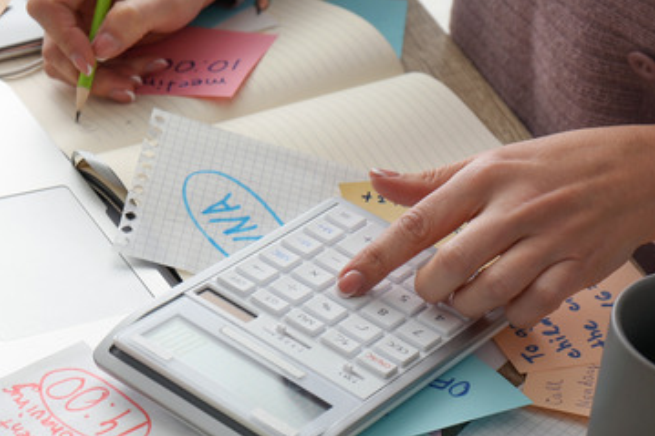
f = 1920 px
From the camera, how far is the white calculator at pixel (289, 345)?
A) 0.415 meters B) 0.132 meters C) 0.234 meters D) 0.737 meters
D
